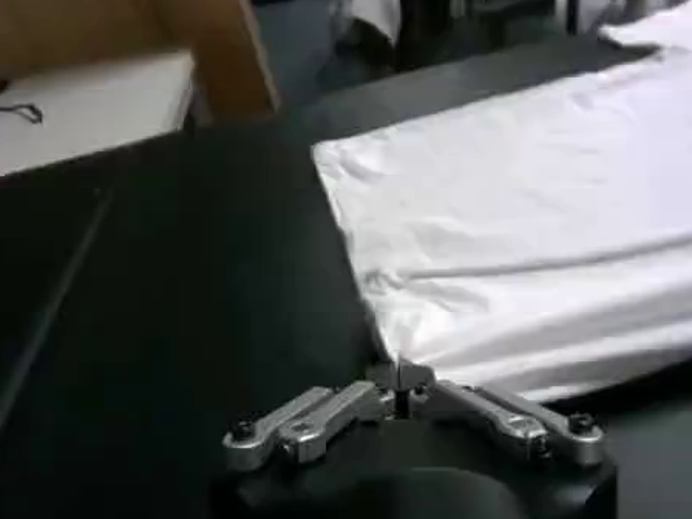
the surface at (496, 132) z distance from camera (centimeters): 42.1
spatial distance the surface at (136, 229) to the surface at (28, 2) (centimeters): 104.4
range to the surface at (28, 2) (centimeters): 116.0
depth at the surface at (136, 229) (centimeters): 44.8
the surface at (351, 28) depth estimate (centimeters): 366.1
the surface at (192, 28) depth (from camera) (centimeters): 113.3
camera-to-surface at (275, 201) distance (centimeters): 43.7
